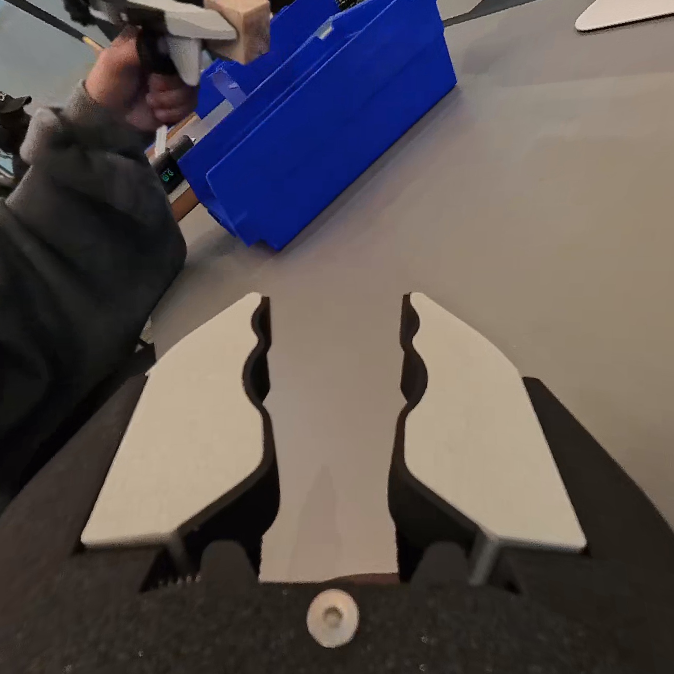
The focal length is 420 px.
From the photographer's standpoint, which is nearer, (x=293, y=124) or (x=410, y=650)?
(x=410, y=650)

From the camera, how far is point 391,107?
0.413 meters

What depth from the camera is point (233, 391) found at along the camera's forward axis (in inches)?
3.45

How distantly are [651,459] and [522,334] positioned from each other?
0.250 feet

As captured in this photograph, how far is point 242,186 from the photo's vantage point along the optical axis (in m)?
0.378

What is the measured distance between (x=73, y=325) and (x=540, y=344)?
1.495ft

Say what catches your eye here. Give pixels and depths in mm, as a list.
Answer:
- cube (242, 24): 336 mm
- grey table (595, 261): 205 mm
- dark sleeve (2, 288): 399 mm

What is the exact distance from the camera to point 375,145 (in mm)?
424

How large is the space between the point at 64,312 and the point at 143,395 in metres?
0.435

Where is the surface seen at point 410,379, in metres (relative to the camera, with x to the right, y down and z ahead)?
(0.018, 0.011, 0.105)

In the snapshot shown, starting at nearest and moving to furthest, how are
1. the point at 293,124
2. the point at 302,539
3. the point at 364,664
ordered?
the point at 364,664 < the point at 302,539 < the point at 293,124

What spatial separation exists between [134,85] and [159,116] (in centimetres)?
3.3

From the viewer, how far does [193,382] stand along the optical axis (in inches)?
3.54

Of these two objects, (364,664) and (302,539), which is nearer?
(364,664)

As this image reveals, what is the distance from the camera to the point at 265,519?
7.6cm

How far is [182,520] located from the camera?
0.064 metres

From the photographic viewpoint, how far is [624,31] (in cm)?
31.9

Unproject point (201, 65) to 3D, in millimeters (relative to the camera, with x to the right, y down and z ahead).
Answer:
(-119, -239, 363)
